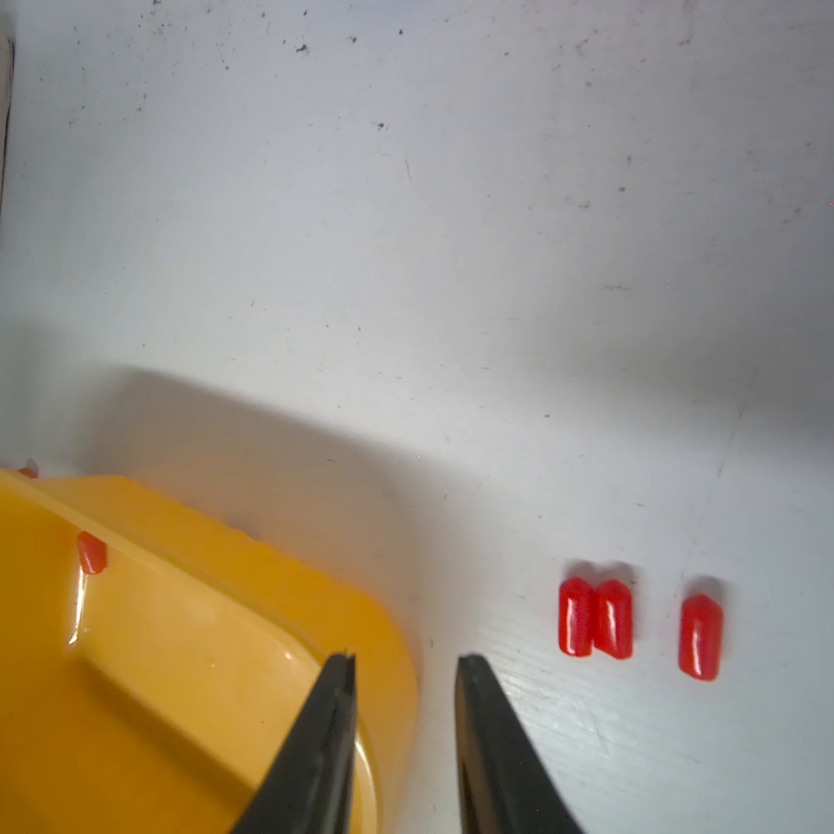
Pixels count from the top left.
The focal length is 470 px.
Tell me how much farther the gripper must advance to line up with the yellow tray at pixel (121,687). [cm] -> 11.2 centimeters.
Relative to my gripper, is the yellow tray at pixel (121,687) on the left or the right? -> Left.
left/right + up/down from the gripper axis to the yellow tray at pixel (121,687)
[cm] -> Left: 15.9 centimeters / down: 16.4 centimeters.
